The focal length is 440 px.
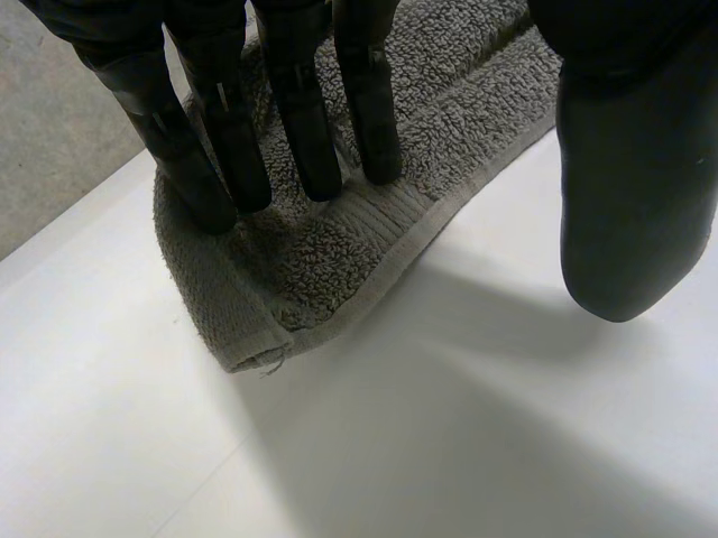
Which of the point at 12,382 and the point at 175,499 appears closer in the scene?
the point at 175,499

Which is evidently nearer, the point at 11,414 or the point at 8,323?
the point at 11,414

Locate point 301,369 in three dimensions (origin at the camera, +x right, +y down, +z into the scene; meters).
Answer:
(-0.020, 0.033, 0.152)

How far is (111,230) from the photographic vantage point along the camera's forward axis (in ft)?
1.234

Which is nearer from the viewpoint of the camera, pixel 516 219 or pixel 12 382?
pixel 516 219

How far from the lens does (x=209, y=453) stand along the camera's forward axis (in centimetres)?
14.7

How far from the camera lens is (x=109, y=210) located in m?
0.428

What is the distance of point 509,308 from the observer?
13.2 cm

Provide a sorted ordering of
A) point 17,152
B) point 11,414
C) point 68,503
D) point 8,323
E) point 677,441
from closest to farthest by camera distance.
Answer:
point 677,441
point 68,503
point 11,414
point 8,323
point 17,152

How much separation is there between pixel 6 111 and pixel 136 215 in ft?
0.908

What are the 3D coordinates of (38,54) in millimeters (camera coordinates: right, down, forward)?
(-363, -247, 494)

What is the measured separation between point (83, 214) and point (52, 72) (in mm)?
180

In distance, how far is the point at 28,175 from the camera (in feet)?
1.706

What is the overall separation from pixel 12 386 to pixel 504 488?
0.282 m

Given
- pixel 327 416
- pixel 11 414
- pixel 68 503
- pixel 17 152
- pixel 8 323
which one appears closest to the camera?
pixel 327 416

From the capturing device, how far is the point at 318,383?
0.474ft

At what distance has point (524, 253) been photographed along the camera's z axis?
14.2cm

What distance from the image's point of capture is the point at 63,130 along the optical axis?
0.527m

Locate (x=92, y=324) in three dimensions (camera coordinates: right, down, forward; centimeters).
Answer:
(-15.9, 3.1, 26.0)

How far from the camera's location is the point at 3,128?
0.495 m

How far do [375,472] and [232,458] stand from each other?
0.169ft

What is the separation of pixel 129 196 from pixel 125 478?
1.125 ft

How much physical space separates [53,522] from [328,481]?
0.397ft
